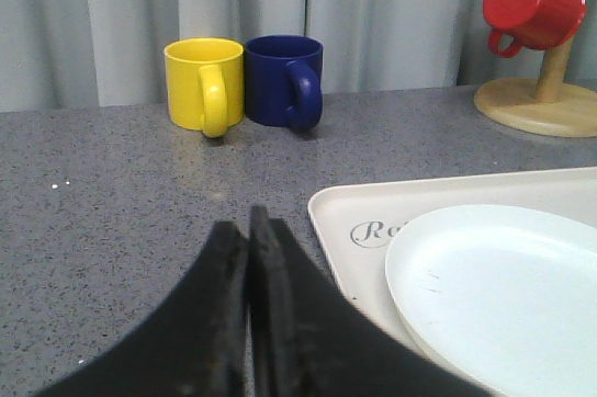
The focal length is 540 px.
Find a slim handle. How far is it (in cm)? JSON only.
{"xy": [215, 125], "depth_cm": 54.6}
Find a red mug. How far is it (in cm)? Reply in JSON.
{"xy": [534, 7], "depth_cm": 50.8}
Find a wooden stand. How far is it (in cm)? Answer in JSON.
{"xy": [551, 108], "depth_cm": 60.6}
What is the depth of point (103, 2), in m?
0.607
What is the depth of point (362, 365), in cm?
6.5
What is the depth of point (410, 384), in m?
0.061
